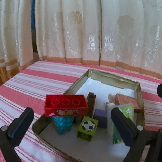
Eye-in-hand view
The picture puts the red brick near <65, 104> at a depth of 13.1 cm.
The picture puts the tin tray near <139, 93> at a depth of 24.4 cm.
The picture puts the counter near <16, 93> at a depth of 27.1 cm.
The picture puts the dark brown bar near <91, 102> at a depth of 24.0 cm.
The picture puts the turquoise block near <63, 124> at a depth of 14.5 cm.
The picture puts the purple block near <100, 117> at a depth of 17.3 cm.
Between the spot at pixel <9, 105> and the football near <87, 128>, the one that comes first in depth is the football near <87, 128>.
